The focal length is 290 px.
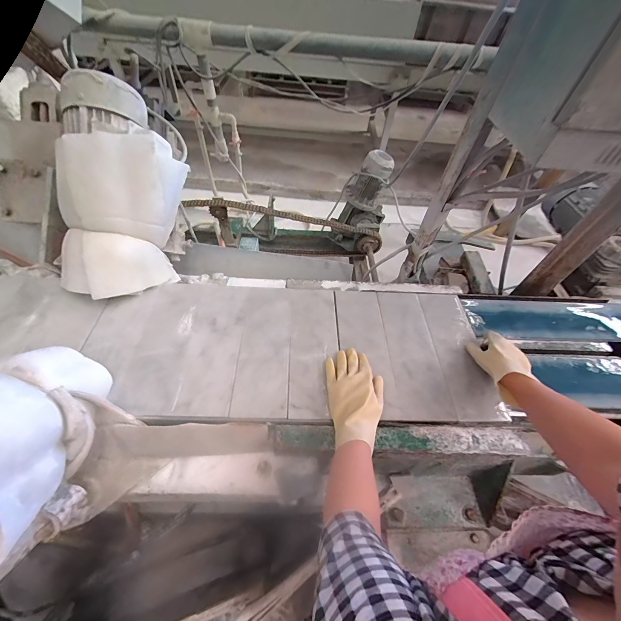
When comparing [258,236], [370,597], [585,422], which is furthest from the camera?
[258,236]

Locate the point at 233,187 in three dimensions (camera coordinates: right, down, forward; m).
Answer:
(-0.618, -0.987, 2.334)

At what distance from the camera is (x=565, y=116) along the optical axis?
0.323 m

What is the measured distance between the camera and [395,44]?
123.8cm

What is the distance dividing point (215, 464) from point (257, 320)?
0.923ft

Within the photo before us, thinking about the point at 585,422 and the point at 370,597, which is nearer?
the point at 370,597

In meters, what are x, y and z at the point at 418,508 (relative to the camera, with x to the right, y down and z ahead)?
(0.277, 0.505, 0.742)

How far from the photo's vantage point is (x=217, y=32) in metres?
1.248

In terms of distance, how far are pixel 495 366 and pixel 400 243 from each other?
5.946 ft

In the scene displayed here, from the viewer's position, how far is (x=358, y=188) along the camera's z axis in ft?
4.851

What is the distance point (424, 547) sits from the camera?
717 mm

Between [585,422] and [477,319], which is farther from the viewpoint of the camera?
[477,319]

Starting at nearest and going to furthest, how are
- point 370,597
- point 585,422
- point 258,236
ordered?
point 370,597
point 585,422
point 258,236

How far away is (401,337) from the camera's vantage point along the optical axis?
0.633 metres

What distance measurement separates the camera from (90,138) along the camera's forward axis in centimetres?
52.0

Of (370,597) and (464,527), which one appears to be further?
(464,527)

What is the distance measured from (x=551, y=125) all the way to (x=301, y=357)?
0.494 m

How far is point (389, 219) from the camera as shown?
88.31 inches

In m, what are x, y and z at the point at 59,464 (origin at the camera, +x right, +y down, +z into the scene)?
(-0.343, 0.211, 0.397)

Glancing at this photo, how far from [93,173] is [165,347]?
355mm

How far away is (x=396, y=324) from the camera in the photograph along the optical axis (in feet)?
2.146

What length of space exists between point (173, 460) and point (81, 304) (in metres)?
0.382

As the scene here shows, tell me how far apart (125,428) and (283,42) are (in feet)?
5.289
